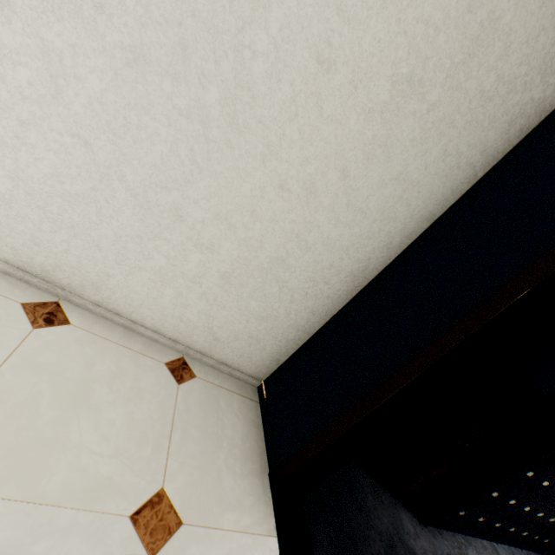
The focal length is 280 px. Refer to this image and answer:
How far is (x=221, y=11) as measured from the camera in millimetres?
1062

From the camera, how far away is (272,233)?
154 cm

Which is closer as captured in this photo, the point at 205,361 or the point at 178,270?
the point at 178,270

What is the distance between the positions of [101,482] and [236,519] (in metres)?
0.63

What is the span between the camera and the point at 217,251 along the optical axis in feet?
5.04

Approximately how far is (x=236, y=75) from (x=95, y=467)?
166 cm

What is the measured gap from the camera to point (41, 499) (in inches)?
35.3

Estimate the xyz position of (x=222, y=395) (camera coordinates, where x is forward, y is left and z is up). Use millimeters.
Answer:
(1798, 357, -761)

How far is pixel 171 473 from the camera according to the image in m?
1.23

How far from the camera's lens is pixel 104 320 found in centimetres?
159

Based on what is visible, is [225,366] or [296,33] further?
[225,366]

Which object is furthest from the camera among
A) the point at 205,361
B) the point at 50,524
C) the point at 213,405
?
the point at 205,361

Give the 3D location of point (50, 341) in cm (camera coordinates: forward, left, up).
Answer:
(129, 105, -30)

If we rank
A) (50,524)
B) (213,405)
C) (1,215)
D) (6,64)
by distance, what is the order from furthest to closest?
(213,405) > (1,215) > (6,64) > (50,524)

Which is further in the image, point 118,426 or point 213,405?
point 213,405

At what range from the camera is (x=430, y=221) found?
168cm

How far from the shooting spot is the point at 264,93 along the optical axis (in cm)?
121

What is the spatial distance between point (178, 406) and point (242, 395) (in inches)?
20.7

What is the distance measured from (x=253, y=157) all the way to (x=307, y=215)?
41 centimetres

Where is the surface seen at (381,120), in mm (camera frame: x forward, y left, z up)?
(1354, -505, 768)

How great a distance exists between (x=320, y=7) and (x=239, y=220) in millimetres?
935

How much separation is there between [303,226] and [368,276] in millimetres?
580

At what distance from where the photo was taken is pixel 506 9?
1.22m
